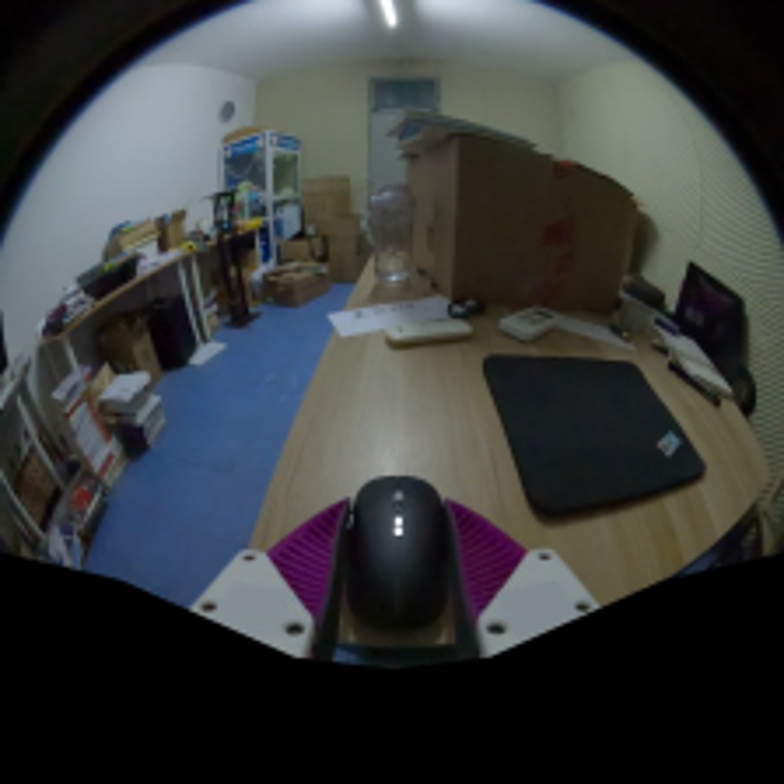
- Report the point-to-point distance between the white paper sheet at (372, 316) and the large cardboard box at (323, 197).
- 116.1 inches.
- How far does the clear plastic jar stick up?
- 7.4 inches.
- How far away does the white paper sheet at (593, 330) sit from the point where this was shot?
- 18.3 inches.
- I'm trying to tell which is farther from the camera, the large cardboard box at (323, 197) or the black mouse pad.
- The large cardboard box.
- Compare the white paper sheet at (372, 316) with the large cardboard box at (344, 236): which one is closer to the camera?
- The white paper sheet.
